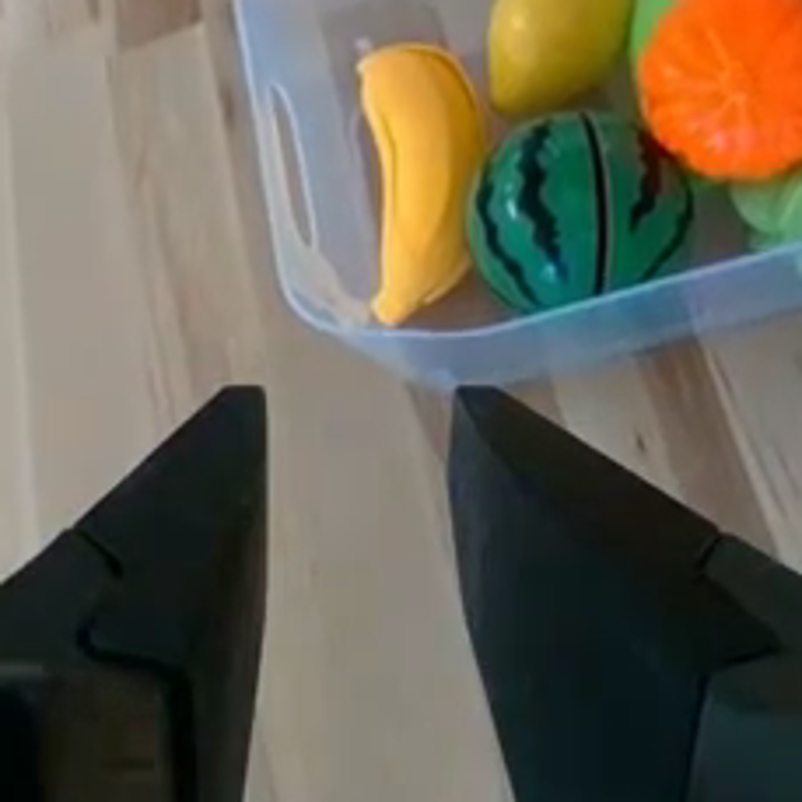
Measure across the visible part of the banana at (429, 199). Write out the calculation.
Physical span ≈ 8.1 cm
Endpoints: (420, 42), (435, 301)
Span in the image = √((435 - 420)² + (301 - 42)²) = 259 px
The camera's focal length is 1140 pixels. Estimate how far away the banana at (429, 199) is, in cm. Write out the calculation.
Depth = focal length · physical span / span in the image = 1140 · 8.1 / 259 = 35.7 cm
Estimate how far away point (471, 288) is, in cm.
35.4
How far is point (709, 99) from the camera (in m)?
0.290
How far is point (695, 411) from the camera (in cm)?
32.5
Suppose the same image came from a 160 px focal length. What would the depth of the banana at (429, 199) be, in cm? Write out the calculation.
Depth = focal length · physical span / span in the image = 160 · 8.1 / 259 = 5.0 cm
